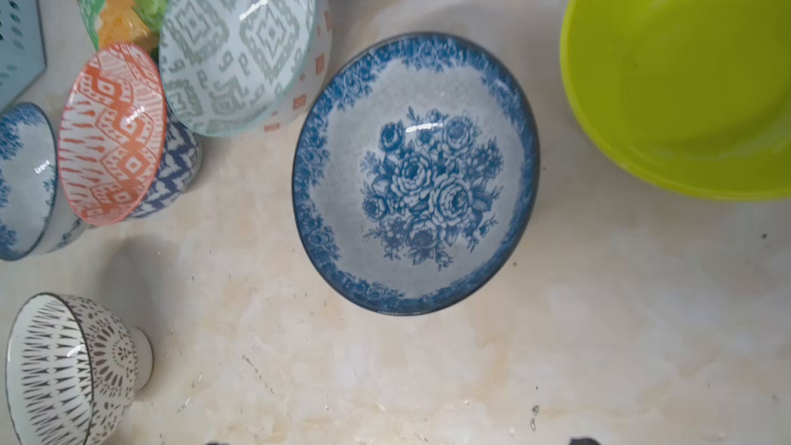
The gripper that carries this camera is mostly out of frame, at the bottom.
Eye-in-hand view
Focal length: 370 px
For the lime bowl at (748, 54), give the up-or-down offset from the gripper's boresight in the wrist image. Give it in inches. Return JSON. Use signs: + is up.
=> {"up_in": 3.1}
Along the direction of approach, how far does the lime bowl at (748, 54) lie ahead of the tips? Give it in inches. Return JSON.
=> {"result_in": 4.1}
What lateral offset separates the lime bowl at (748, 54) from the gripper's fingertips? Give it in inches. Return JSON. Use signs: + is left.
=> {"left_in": -5.7}
